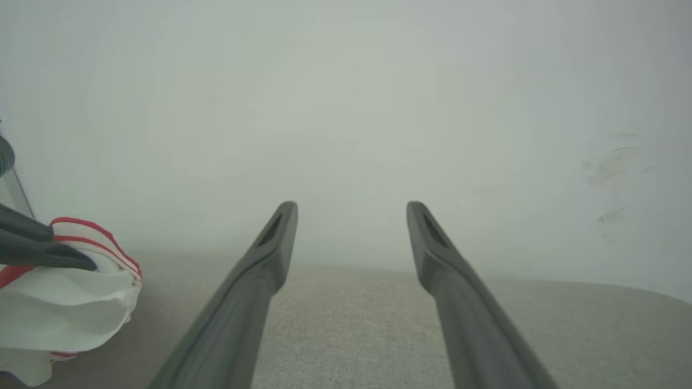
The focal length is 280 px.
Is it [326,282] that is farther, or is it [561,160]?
[561,160]

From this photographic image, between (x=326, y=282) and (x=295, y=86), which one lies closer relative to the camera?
(x=326, y=282)

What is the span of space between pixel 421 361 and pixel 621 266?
52.4 centimetres

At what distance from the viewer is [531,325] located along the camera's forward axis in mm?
275

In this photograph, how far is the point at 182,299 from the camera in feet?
1.118

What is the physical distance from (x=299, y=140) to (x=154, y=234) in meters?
0.489

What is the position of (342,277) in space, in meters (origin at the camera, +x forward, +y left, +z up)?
(0.380, 0.005, -0.114)

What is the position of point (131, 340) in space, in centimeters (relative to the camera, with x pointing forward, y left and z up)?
(27.6, 22.2, -15.0)

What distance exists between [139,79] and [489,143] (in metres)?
0.726

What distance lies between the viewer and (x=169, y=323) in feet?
0.977

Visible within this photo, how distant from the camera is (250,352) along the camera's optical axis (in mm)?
65

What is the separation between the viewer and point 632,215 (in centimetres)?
46.3

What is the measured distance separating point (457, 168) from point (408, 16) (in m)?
0.273

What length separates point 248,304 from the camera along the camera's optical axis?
0.225 ft

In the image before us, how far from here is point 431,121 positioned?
0.487m

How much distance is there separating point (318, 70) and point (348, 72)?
2.24 inches

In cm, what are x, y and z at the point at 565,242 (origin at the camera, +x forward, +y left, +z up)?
(50.2, -41.4, -9.0)

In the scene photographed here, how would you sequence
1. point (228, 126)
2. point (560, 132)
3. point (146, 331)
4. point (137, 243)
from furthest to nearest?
point (137, 243) → point (228, 126) → point (560, 132) → point (146, 331)

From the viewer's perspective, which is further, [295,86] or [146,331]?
[295,86]

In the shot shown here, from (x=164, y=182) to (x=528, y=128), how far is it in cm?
77.5

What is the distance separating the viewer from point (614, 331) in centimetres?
26.1

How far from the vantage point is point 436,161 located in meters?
0.506

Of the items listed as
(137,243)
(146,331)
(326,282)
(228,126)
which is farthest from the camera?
(137,243)
